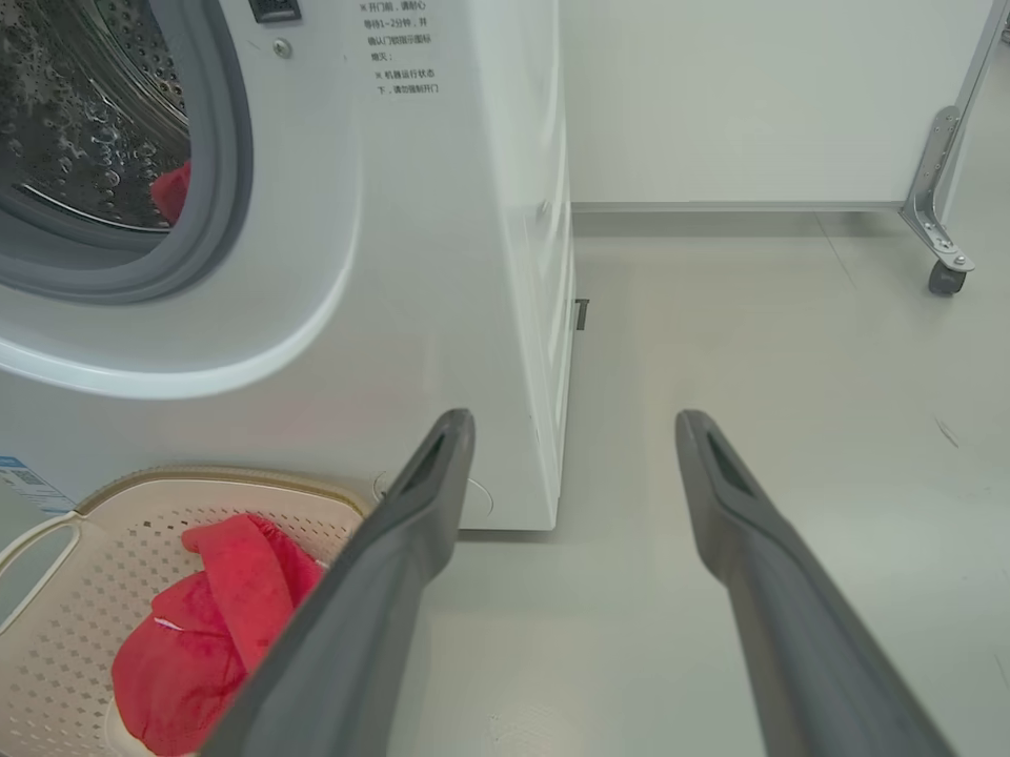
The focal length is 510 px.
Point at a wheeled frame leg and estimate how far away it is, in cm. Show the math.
Location: (954, 264)
Edge pixels: (928, 139), (942, 295)
Apparent size = sqrt((942 - 928)^2 + (295 - 139)^2) = 157 px
Real size ≈ 24.9 cm
Distance = focal length * real size / apparent size = 510 * 24.9 / 157 = 80.9 cm
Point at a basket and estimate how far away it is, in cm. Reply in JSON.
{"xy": [19, 695], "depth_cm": 36.5}
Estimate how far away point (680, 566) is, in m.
0.513
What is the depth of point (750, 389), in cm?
68.1
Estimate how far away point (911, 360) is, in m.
0.692
